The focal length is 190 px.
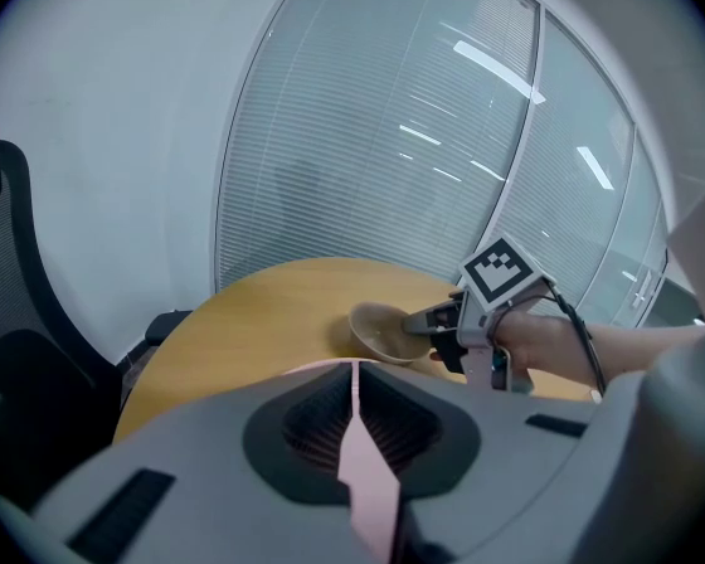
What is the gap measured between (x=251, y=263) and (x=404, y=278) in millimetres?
619

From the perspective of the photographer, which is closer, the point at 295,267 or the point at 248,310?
the point at 248,310

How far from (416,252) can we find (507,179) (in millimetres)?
481

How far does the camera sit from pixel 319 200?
0.63 m

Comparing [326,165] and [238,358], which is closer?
[238,358]

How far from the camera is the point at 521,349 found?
14.7 cm

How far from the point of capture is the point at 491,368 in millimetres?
164

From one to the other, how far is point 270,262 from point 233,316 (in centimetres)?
55.0

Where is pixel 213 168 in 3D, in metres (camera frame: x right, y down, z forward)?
(-0.513, -0.411, 0.528)

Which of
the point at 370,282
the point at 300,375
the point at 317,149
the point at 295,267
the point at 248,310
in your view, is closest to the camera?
the point at 300,375

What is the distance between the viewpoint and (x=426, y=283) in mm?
596

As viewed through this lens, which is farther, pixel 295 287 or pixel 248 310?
pixel 295 287

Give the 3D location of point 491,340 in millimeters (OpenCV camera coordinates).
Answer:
(139, 61, 162)

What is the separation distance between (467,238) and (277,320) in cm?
74.9

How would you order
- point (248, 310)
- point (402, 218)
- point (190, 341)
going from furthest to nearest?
1. point (402, 218)
2. point (248, 310)
3. point (190, 341)

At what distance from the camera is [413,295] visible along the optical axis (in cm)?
48.6

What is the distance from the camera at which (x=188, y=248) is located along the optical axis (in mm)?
652

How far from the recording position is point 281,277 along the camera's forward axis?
359mm

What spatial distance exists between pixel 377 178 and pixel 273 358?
0.62m

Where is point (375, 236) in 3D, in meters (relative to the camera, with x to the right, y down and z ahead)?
(0.087, -0.171, 0.686)

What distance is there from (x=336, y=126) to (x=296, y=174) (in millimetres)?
215

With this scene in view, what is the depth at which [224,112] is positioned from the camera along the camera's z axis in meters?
0.44

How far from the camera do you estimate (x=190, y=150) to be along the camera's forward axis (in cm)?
47.6
